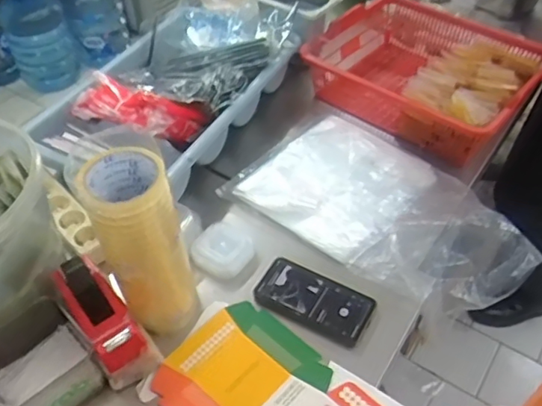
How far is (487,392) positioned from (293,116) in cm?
107.8

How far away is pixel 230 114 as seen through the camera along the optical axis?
3.138ft

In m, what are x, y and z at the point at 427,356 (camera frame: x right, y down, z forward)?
(0.462, 0.452, 1.643)

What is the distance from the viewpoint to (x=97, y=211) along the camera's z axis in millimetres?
578

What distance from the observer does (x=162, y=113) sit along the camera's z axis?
90.8 centimetres

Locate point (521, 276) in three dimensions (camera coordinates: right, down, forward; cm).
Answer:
(33.2, 9.8, 73.7)

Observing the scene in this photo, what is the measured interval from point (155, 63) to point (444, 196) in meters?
0.581

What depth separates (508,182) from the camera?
1.417m

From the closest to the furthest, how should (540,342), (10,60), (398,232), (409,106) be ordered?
1. (398,232)
2. (409,106)
3. (540,342)
4. (10,60)

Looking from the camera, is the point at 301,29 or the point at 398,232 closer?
the point at 398,232

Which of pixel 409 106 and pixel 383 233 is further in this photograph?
pixel 409 106

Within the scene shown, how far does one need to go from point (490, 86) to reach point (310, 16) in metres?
0.374

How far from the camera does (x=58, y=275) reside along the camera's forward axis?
722mm

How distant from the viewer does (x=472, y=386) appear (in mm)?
1641

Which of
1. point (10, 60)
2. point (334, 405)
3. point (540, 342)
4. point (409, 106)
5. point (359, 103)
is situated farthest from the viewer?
point (10, 60)

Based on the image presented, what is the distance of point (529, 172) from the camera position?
1393 mm

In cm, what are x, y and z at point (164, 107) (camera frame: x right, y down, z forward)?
(-17.1, -15.3, 90.3)

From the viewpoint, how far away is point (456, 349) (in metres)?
1.673

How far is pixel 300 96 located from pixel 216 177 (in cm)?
28.1

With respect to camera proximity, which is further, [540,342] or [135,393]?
[540,342]

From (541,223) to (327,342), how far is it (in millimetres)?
1014

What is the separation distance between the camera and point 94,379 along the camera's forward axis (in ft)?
2.194

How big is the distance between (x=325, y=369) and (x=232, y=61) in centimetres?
57.3
